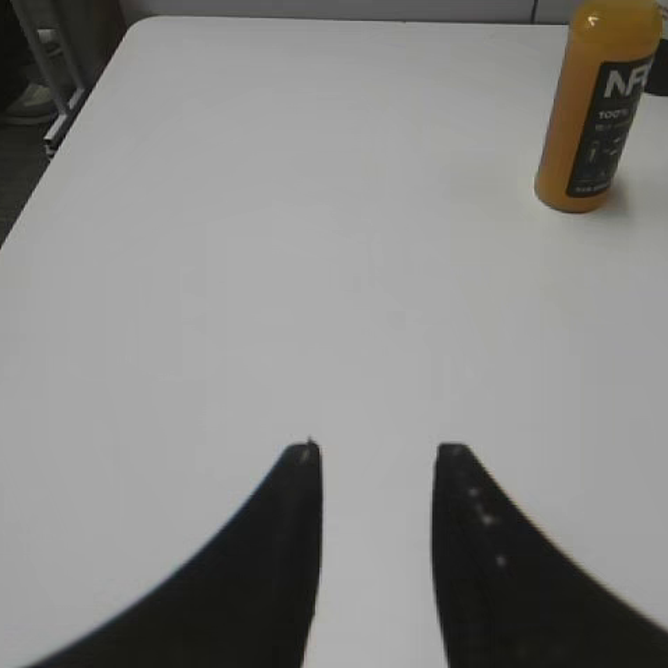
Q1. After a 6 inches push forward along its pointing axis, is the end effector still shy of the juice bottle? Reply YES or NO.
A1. YES

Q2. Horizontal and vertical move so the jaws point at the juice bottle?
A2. right by 5.7 inches, up by 1.7 inches

